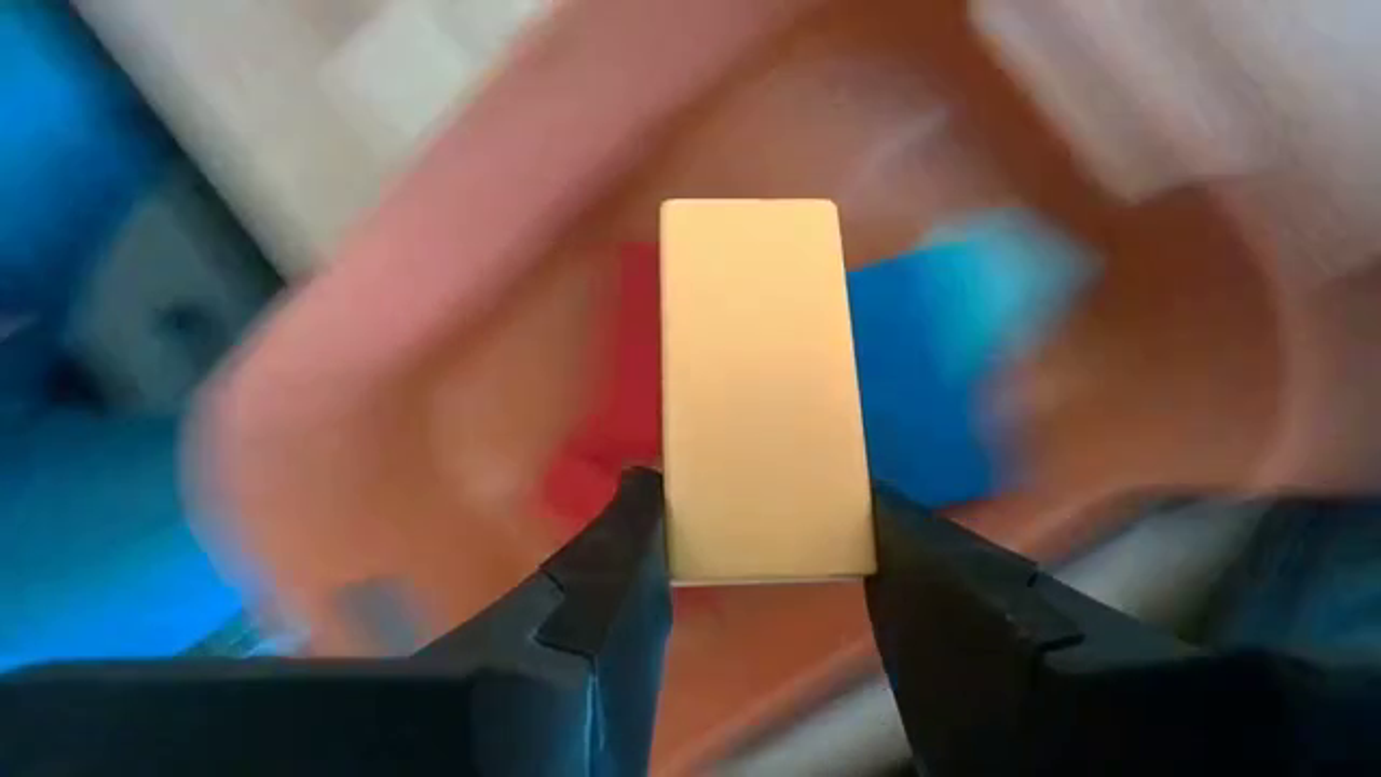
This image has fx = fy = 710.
[INFO] the tan rectangular block seen at 764,454 width estimate: 28 millimetres
